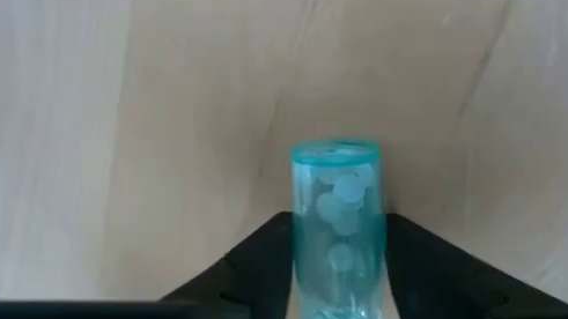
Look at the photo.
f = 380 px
What depth does the camera see the teal bottle located at (337, 249) at? No need to be exact. Answer: 0.09 m.
For this image, determine the depth of the surface at (141, 210). No need to be exact. Answer: 0.12 m.
Relative to the camera, is the surface at (108, 199) farther off than the surface at (172, 15)? Answer: Yes.
